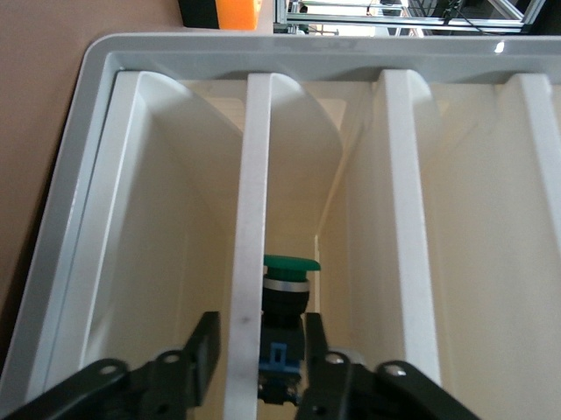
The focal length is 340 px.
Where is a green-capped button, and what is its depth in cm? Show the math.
Position in the image: (289, 269)
Endpoints: (290, 281), (293, 257)
Apparent size = √((293 - 290)² + (281 - 257)²) = 24 px
Physical size ≈ 1.4 cm
Distance from the camera = focal length · physical size / apparent size = 340 · 1.4 / 24 = 19.8 cm
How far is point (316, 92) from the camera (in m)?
0.19
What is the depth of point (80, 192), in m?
0.14
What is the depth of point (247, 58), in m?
0.17
